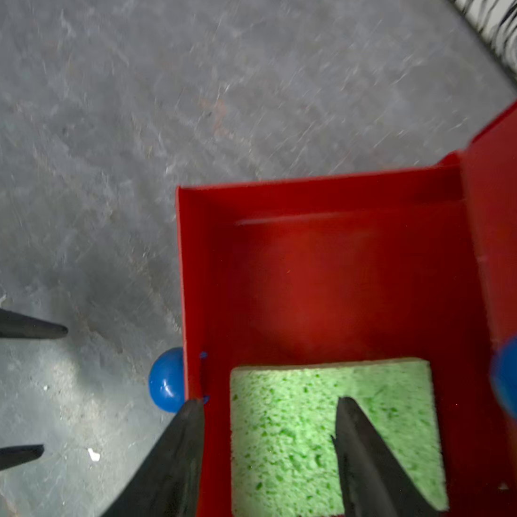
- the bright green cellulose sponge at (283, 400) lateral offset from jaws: Right: 0.7 centimeters
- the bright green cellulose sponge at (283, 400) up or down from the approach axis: Down
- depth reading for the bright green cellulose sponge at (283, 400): 17.7 centimeters
